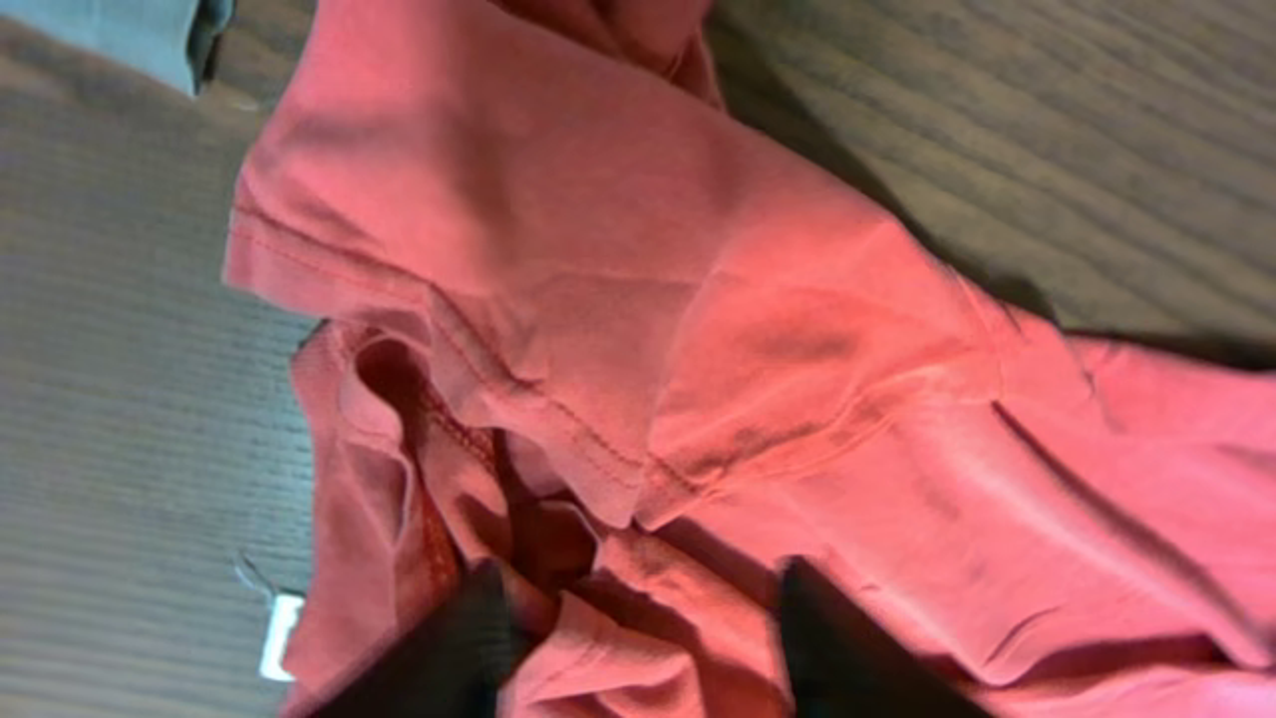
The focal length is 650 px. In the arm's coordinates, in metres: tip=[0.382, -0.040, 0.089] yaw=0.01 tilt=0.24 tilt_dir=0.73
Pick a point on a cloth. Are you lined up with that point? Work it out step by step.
Cloth: at (658, 379)
Where the gripper would land: (588, 413)
Error right in the picture: about 0.018 m
Error up in the picture: about 0.008 m
Picture right, in the arm's axes = (cos(yaw), sin(yaw)) = (cos(0.01), sin(0.01)) = (1.000, 0.010)
Picture up, in the arm's axes = (-sin(yaw), cos(yaw)) = (-0.010, 1.000)
Move = error right * picture right + error up * picture up = 0.018 * (1.000, 0.010) + 0.008 * (-0.010, 1.000) = (0.018, 0.008) m
New position = tip + move = (0.382, -0.040) + (0.018, 0.008) = (0.400, -0.032) m
Distance to move = sqrt(0.018^2 + 0.008^2) = 0.01970 m
Lined up (within 0.02 m)? 0.01970 < 0.02, so yes
